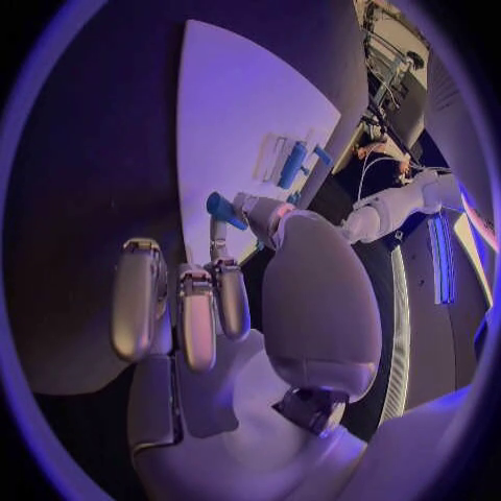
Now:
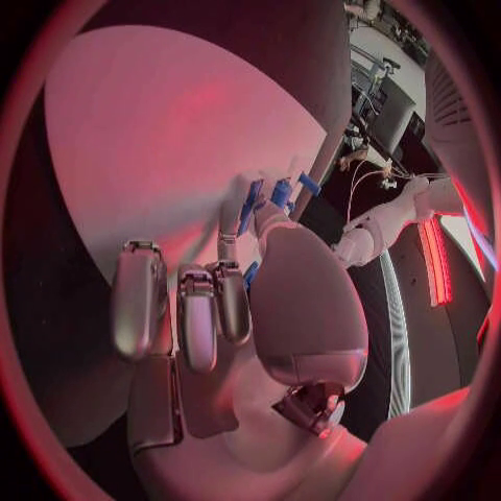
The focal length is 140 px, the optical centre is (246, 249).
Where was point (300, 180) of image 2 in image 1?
[315, 151]
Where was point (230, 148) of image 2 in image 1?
[266, 112]
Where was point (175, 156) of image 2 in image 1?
[236, 108]
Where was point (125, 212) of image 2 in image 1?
[203, 134]
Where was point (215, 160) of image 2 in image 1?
[257, 117]
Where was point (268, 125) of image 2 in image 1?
[292, 100]
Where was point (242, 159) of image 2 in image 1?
[273, 121]
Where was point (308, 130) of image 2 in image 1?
[323, 109]
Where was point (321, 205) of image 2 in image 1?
[337, 190]
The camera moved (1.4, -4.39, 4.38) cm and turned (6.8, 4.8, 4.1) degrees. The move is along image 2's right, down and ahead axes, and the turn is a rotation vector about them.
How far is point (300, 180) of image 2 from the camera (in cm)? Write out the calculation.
Match in image 1: (315, 151)
Lens distortion: too large to triangulate
Depth by eye ≈ 24.0 cm
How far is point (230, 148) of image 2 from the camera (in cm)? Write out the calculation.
Match in image 1: (266, 112)
Lens distortion: too large to triangulate
Depth by eye ≈ 8.8 cm
